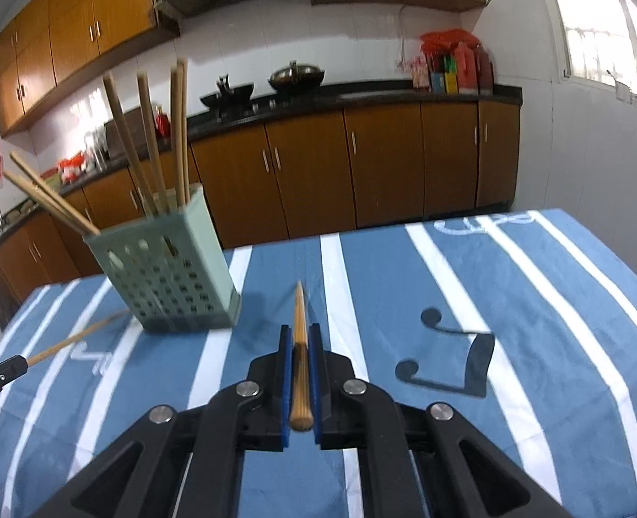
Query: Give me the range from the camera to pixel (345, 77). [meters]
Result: It's roughly 1.584 m from the lens.
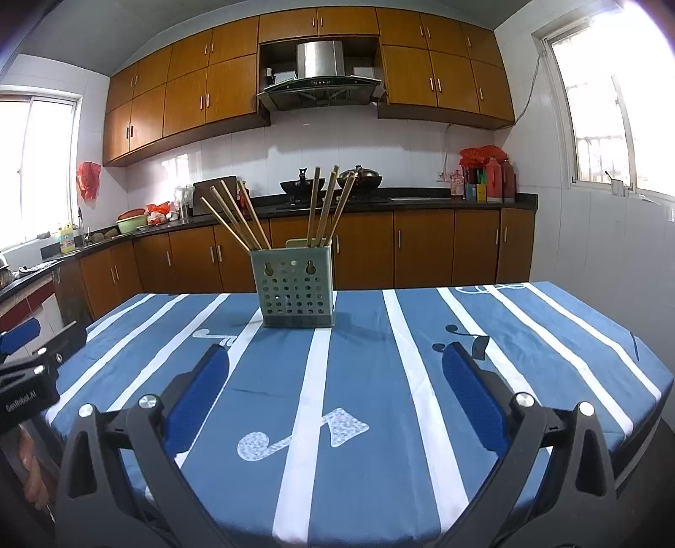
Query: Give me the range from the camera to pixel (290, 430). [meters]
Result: It's roughly 0.231 m from the lens.
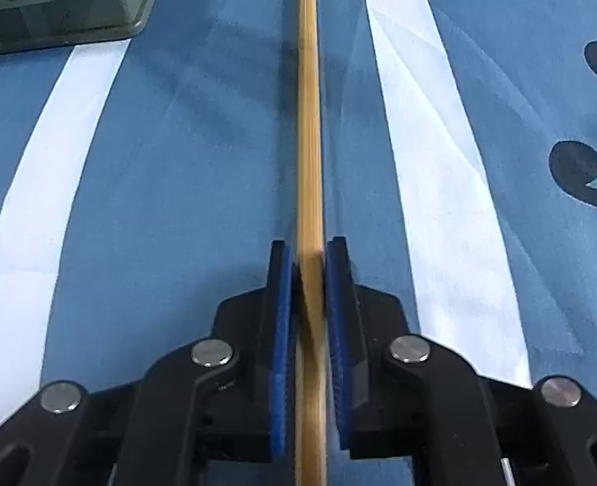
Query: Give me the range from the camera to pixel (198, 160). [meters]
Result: It's roughly 0.155 m from the lens.
